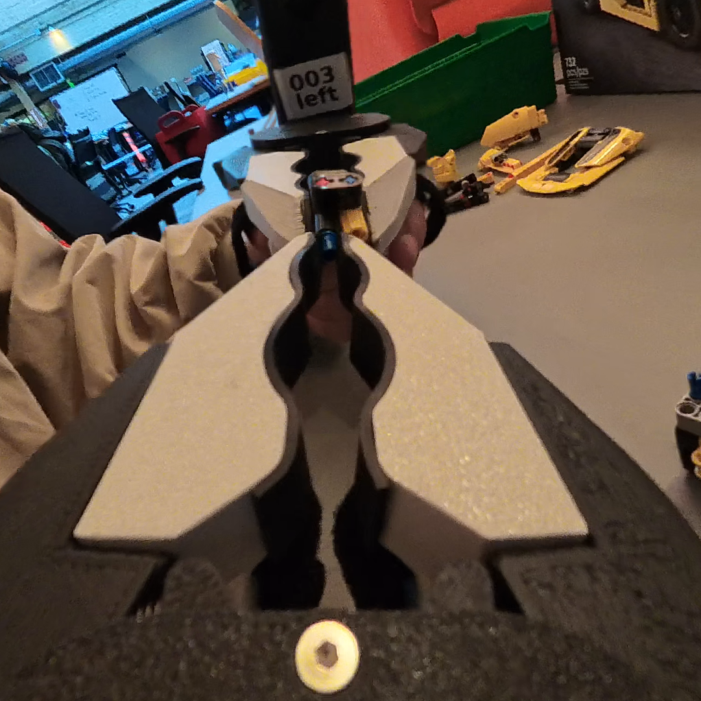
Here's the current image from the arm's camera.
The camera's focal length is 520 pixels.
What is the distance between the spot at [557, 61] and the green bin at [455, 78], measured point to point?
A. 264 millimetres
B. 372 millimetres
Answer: A.
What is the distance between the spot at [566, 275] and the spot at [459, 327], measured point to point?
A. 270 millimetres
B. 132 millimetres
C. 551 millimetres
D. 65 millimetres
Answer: A.
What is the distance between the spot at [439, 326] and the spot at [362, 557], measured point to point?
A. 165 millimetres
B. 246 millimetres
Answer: A.
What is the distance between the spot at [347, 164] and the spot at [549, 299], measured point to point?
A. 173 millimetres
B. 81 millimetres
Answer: A.
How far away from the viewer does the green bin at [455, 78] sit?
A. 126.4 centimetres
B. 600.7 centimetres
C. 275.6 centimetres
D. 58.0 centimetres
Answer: D.
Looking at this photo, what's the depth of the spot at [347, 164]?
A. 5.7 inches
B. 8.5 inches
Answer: B.
